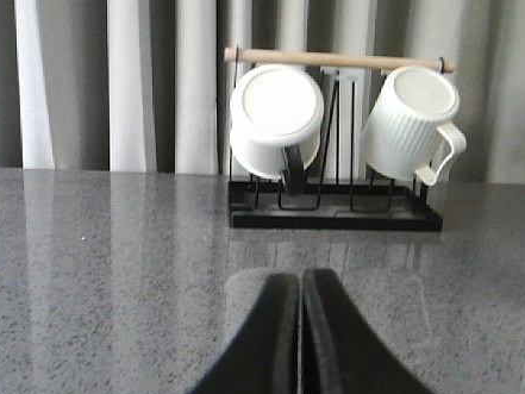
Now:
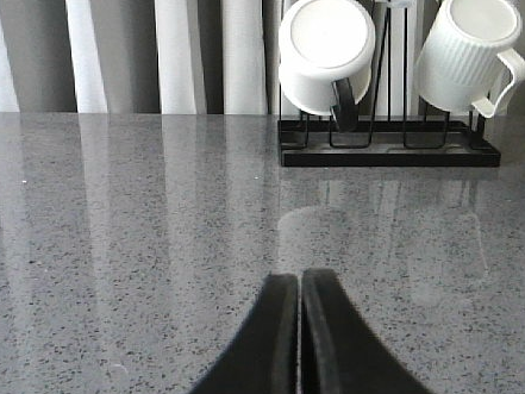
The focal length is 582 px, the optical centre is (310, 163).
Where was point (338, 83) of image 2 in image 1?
[288, 150]
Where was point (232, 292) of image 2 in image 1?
[175, 358]
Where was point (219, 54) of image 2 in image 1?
[172, 115]
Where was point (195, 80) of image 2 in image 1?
[146, 140]
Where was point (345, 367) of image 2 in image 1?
on the gripper
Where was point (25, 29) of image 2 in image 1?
out of view
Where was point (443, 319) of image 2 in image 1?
hidden
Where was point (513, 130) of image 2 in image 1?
[455, 196]
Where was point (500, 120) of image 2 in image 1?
[442, 187]
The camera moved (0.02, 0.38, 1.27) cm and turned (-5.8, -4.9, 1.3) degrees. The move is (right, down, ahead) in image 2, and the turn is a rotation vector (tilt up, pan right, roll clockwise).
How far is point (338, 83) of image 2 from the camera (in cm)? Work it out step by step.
In image 1: (288, 150)
Lens distortion: small
With the camera's turn undone = (288, 150) rotated by (5.8, 4.9, -1.3) degrees = (337, 91)
Parallax in y = 91 − 83 = 8 px, too small to triangulate
Estimated depth ≈ 51.2 cm
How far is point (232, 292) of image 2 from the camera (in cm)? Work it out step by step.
In image 1: (175, 358)
Lens distortion: small
With the camera's turn undone = (175, 358) rotated by (5.8, 4.9, -1.3) degrees = (233, 294)
Parallax in y = 294 − 292 = 2 px, too small to triangulate
Estimated depth ≈ 36.0 cm
